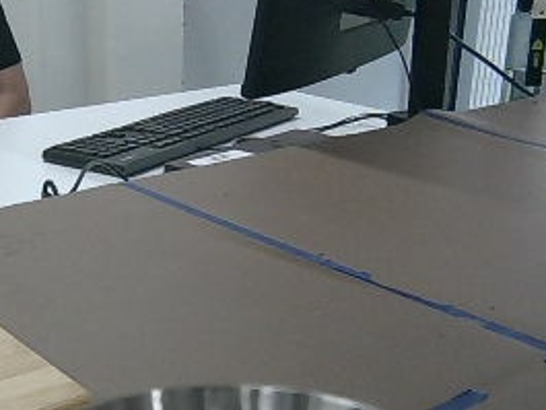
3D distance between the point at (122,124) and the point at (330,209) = 76.4cm.
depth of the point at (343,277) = 61.7cm.
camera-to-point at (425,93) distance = 116.8cm.
